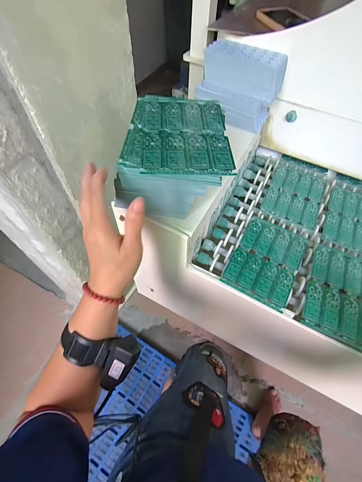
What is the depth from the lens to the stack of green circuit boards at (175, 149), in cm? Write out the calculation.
Edge pixels: (173, 97), (173, 217)
Physical size parallel to the image plane ≈ 18.7 cm
Size in the image = 217 - 97 = 120 px
Focal length ≈ 240 px
Depth = focal length · physical size / size in the image = 240 · 18.7 / 120 = 37.4 cm
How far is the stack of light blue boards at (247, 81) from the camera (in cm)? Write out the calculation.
Edge pixels: (250, 45), (230, 125)
Physical size parallel to the image plane ≈ 17.5 cm
Size in the image = √((250 - 230)² + (125 - 45)²) = 82 px
Depth = focal length · physical size / size in the image = 240 · 17.5 / 82 = 51.2 cm
